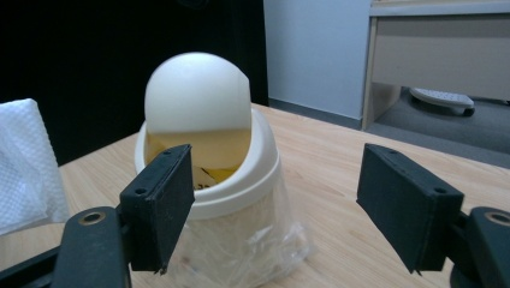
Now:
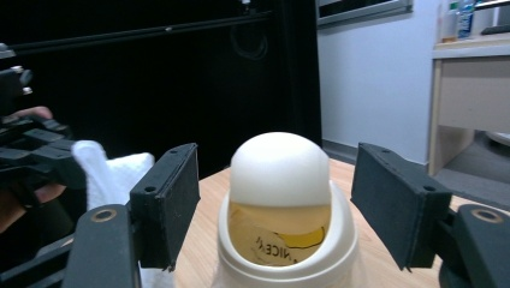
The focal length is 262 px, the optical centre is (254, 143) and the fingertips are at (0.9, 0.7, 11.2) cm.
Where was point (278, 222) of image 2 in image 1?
[201, 153]
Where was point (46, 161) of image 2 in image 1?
out of view
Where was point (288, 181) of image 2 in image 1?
[205, 104]
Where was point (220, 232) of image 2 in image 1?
[136, 164]
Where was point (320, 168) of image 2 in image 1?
[239, 90]
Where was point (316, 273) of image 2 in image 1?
[235, 193]
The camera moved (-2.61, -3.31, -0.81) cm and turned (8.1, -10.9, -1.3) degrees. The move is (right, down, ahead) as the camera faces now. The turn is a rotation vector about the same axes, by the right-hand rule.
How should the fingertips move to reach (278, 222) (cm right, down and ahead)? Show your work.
Same point in image 1: (201, 153)
Lens distortion: small
Corrected for the turn = (201, 153) rotated by (-8.1, 10.9, 1.3) degrees = (251, 189)
Disparity in y = 189 - 222 = -33 px
Pixels from centre = 189 - 143 = 46 px
Depth = (focal length × move down - pixels from centre × move ahead) / disparity = (262 × (-3.31) - 46 × (-0.81)) / (-33) = (-867.22 - (-37.26)) / (-33) = -829.96 / (-33) = 25.2 cm
Right of the camera = (x - centre x) × depth / focal length = (278 - 254) × 25.2 / 262 = 2.3 cm
Down from the camera = (y - centre y) × depth / focal length = (222 - 143) × 25.2 / 262 = 7.6 cm
Offset = (right, down, depth) - fingertips = (2.3, 7.6, 25.2) - (0.9, 0.7, 11.2) = (1.4, 6.9, 14.0) cm
Between the fingers? no
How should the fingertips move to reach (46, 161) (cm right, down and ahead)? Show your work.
Same point in image 1: out of view, so can't triangulate
Estimated depth ≈ 16.5 cm
Right of the camera = (x - centre x) × depth / focal length = (46 - 254) × 16.5 / 262 = -13.1 cm
Down from the camera = (y - centre y) × depth / focal length = (161 - 143) × 16.5 / 262 = 1.1 cm
Offset = (right, down, depth) - fingertips = (-13.1, 1.1, 16.5) - (0.9, 0.7, 11.2) = (-14.0, 0.4, 5.3) cm
Between the fingers? no
